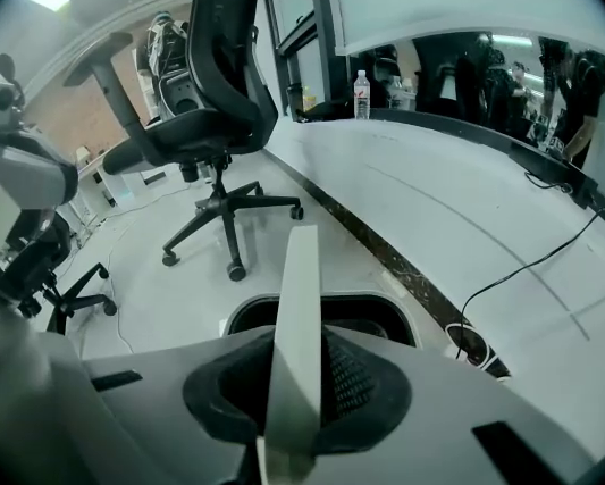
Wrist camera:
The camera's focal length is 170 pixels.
**Under 30 centimeters from the camera, the point at (314, 108)? (yes/no)**
No.

**How much distance separates the camera from the point at (311, 130)? Round it. Reply in plain English.**
From the lens, the point at (311, 130) is about 67 centimeters away.

**How far from the camera would you say the point at (316, 194) is? Round it. Reply in plain English.**
From the lens, the point at (316, 194) is about 89 centimeters away.

